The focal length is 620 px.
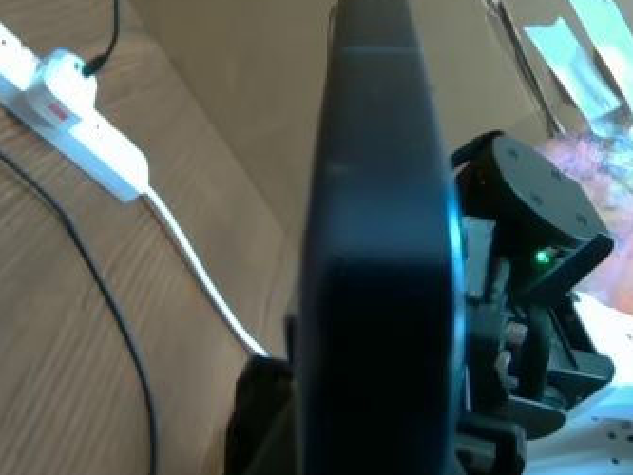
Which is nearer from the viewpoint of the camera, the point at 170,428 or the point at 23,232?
the point at 23,232

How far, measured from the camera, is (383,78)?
73 millimetres

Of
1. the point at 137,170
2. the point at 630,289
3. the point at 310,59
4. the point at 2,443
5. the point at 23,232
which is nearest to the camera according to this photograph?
the point at 2,443

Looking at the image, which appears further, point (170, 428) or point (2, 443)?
point (170, 428)

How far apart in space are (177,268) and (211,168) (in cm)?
23.8

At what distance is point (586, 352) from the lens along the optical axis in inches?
12.46

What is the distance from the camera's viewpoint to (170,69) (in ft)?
2.858

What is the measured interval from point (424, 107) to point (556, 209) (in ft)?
0.612

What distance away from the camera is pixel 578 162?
3.104ft

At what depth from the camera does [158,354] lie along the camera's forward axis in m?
0.560

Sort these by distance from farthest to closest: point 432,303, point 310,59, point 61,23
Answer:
point 310,59 → point 61,23 → point 432,303

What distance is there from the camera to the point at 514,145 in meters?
0.254

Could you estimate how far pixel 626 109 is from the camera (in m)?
0.889

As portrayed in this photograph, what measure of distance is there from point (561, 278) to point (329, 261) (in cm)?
23.0

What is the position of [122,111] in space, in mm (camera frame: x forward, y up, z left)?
(695, 143, 218)

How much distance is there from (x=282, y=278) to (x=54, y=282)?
1.480ft

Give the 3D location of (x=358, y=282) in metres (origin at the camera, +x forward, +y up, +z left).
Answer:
(0.050, -0.004, -0.003)

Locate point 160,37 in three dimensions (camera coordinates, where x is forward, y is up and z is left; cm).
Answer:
(87.0, 28.5, 22.1)

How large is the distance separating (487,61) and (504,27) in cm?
5.2

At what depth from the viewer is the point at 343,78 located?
0.242 feet

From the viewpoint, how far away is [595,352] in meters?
0.319

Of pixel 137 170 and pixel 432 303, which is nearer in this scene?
pixel 432 303

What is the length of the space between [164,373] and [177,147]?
1.074 ft
